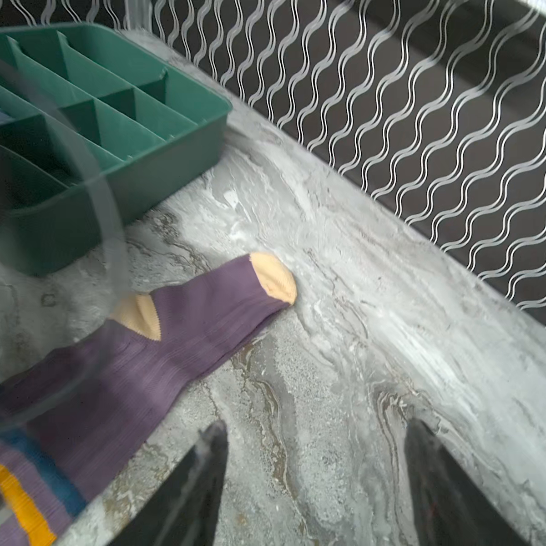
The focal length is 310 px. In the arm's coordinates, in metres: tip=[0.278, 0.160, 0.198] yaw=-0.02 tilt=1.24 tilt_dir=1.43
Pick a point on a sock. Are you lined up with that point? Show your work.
Sock: pixel (175, 331)
Where the gripper would land, going straight down: (225, 517)
Offset right in the picture ≈ -0.073 m
Offset up in the picture ≈ 0.132 m
Picture right, in the arm's axes = (cos(yaw), sin(yaw)) = (cos(-0.02), sin(-0.02)) = (1.000, -0.020)
Picture up, in the arm's axes = (-sin(yaw), cos(yaw)) = (0.020, 1.000)
Move = offset right × picture right + offset up × picture up = -0.073 × (1.000, -0.020) + 0.132 × (0.020, 1.000) = (-0.070, 0.133) m
Target = tip + move = (0.278, 0.160) + (-0.070, 0.133) = (0.208, 0.293) m
Length of the move = √((-0.070)² + 0.133²) = 0.150 m
Lined up (within 0.02 m)? 0.150 ≥ 0.02, so no
